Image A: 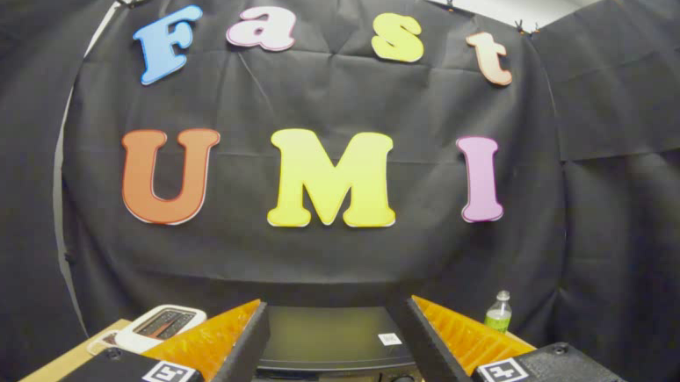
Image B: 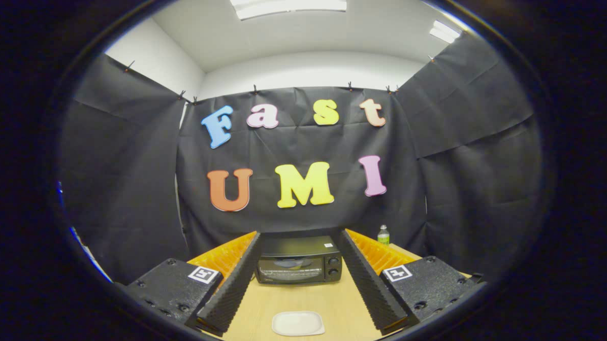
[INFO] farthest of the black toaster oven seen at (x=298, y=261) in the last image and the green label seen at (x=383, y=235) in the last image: The green label
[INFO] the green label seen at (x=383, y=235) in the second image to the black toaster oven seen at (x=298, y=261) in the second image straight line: 43.3 cm
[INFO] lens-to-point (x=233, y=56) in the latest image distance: 187.1 cm
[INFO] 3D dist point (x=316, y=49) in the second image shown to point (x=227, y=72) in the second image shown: 147.8 cm
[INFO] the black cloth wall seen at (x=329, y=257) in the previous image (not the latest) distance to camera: 72.0 cm
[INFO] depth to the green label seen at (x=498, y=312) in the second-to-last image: 49.3 cm
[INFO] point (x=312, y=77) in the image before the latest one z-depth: 84.2 cm
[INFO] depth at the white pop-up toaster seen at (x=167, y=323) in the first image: 41.5 cm
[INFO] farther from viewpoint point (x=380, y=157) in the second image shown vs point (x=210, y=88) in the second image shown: Point (x=210, y=88) in the second image shown
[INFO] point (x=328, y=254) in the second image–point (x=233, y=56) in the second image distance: 307.5 cm
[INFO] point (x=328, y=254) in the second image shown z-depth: 50.2 cm
